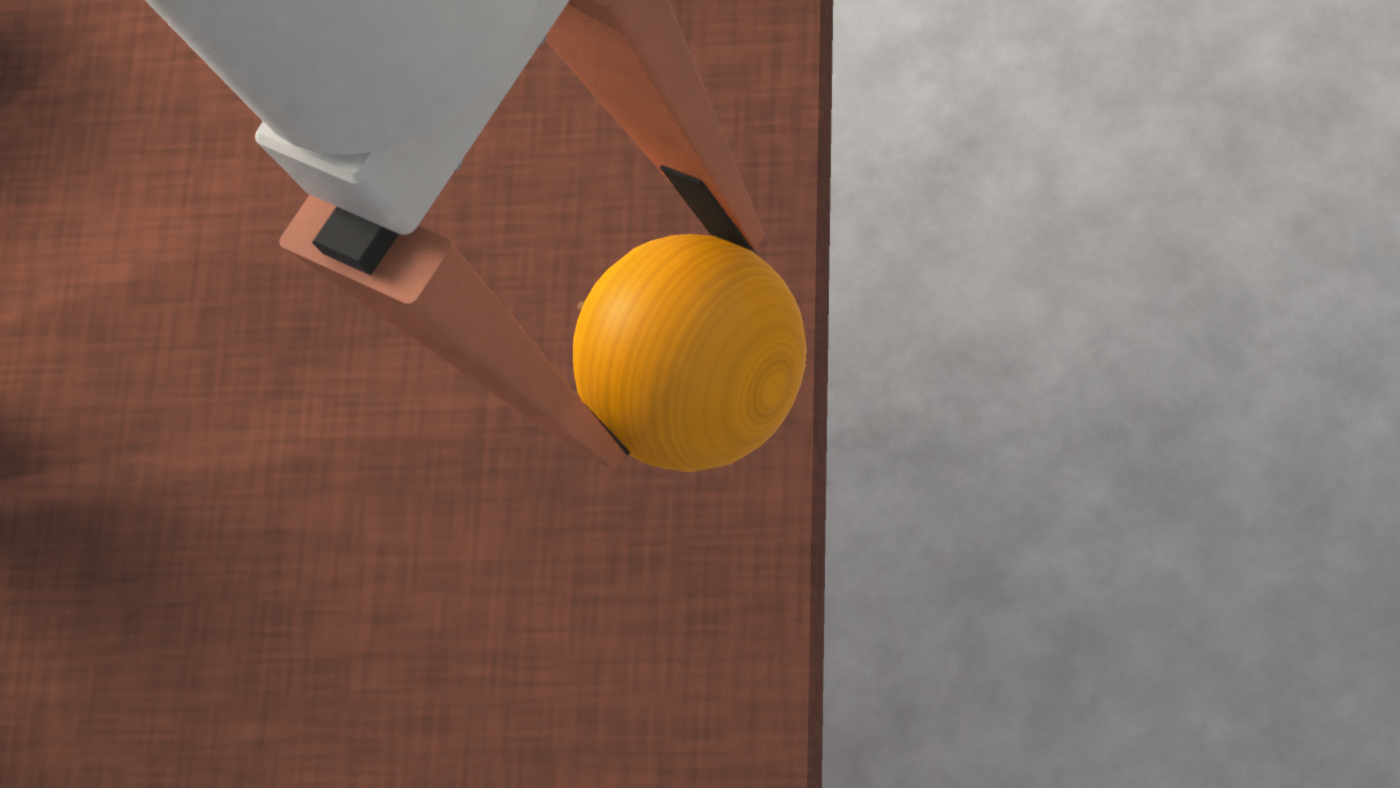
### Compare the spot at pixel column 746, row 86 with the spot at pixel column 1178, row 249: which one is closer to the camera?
spot at pixel column 746, row 86

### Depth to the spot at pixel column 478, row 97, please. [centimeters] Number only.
55.0

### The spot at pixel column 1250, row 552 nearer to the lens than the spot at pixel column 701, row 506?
no

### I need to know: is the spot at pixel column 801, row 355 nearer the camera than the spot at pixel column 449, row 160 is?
no

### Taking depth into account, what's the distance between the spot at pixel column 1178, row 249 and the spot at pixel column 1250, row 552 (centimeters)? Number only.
23.4

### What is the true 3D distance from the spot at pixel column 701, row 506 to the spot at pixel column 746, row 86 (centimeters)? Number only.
17.9

